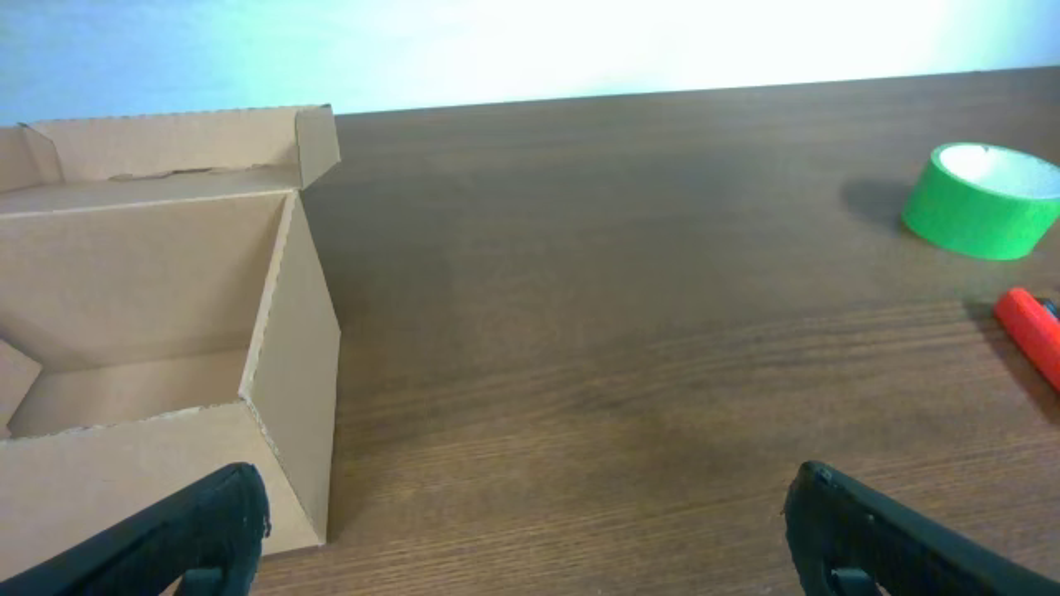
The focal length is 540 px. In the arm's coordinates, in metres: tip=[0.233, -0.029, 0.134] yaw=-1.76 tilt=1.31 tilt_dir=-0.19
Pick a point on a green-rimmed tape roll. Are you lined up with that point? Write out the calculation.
Green-rimmed tape roll: at (984, 201)
Where the gripper would land if lowered straight down: below the image
Offset right in the image ≈ 0.317 m
Offset up in the image ≈ 0.278 m
Image right, in the arm's axes = (cos(yaw), sin(yaw)) = (cos(-1.76), sin(-1.76)) = (-0.188, -0.982)
Image up, in the arm's axes = (-sin(yaw), cos(yaw)) = (0.982, -0.188)
Move = offset right × image right + offset up × image up = 0.317 × (-0.188, -0.982) + 0.278 × (0.982, -0.188) = (0.213, -0.364) m
New position = tip + move = (0.233, -0.029) + (0.213, -0.364) = (0.446, -0.393) m
Length of the move = √(0.213² + (-0.364)²) = 0.422 m
Lined up (within 0.02 m)? 0.422 ≥ 0.02, so no
